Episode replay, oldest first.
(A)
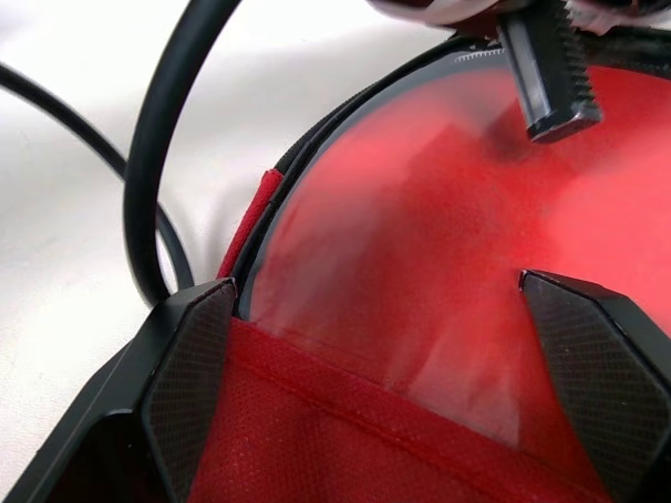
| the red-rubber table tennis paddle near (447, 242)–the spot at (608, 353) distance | 4.7 centimetres |
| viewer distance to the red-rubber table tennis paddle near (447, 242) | 11.1 centimetres |
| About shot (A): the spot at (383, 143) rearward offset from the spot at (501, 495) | 5.0 centimetres |
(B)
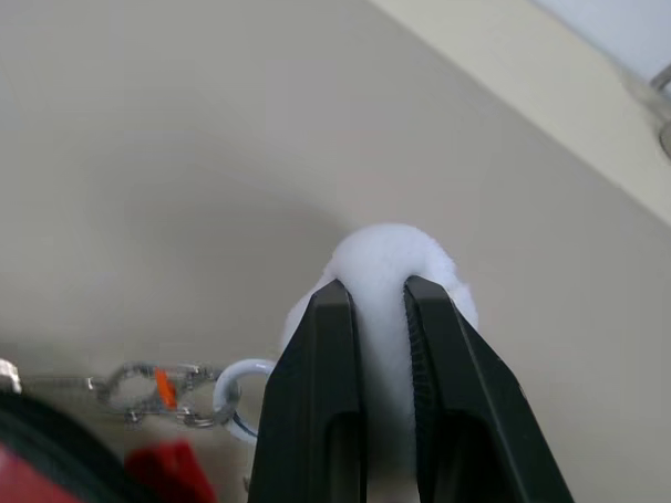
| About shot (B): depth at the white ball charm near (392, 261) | 8.8 centimetres |
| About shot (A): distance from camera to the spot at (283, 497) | 8.2 centimetres |
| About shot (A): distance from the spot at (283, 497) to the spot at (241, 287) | 4.8 centimetres |
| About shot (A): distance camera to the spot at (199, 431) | 7.6 centimetres |
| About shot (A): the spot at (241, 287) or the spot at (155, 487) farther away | The spot at (241, 287) |
